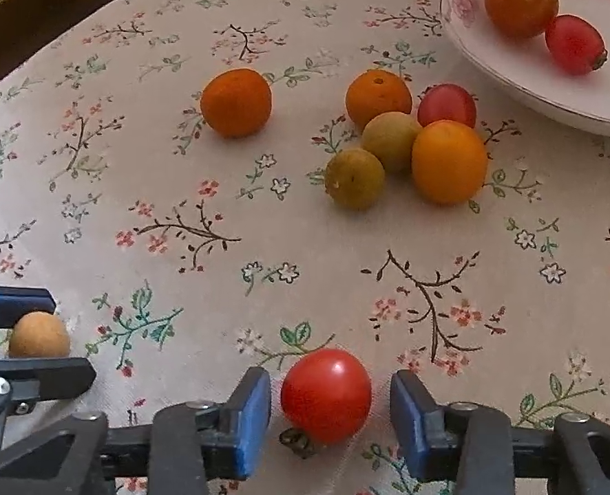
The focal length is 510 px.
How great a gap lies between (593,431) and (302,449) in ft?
0.337

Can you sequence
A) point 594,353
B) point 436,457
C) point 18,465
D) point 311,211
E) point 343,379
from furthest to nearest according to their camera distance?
point 311,211, point 594,353, point 343,379, point 436,457, point 18,465

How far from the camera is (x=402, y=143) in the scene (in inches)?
8.25

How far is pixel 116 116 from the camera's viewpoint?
0.931 feet

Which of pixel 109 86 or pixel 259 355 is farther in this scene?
pixel 109 86

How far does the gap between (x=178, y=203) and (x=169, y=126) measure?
6.0cm

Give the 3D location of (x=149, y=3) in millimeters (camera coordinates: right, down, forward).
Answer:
(-128, -199, 371)

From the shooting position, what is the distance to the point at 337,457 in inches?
6.14

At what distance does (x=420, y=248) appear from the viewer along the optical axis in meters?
0.198

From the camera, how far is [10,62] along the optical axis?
0.968 metres

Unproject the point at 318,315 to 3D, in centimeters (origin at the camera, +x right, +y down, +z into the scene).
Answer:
(0.5, 2.5, 18.9)

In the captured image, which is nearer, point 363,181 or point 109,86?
point 363,181

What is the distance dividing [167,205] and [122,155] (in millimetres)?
53

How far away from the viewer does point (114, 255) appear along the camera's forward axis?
0.725 feet

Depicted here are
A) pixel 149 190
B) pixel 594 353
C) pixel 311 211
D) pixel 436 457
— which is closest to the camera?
pixel 436 457

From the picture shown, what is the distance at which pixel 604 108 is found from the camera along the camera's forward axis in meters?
0.218

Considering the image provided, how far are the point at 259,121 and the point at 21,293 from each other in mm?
136

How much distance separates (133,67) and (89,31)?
9.1 cm

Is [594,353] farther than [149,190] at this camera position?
No

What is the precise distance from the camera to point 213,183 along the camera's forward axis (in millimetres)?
238

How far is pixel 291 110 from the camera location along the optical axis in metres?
0.261

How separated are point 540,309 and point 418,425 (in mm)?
97

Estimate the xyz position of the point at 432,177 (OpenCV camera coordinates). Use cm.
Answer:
(5.0, -2.8, 19.5)
